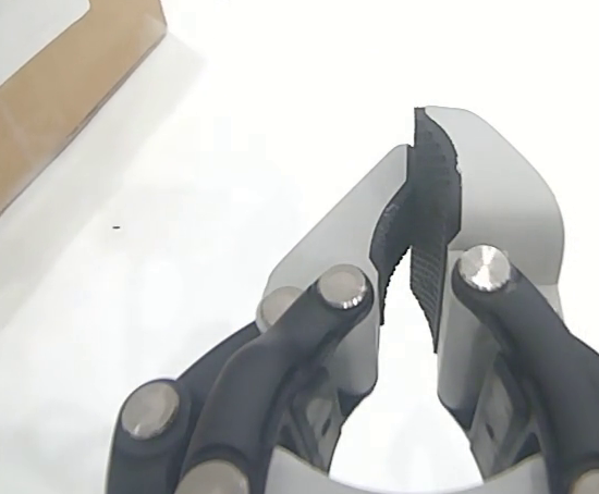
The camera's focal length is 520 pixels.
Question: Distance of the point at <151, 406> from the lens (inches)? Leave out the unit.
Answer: 3.2

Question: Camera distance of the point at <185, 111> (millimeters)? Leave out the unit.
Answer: 350

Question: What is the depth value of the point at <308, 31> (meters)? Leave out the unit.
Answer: 0.378

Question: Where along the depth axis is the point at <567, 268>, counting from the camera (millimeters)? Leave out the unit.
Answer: 305

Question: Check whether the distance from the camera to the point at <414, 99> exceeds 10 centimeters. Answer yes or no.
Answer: yes

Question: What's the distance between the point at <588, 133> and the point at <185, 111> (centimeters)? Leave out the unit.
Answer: 28.0

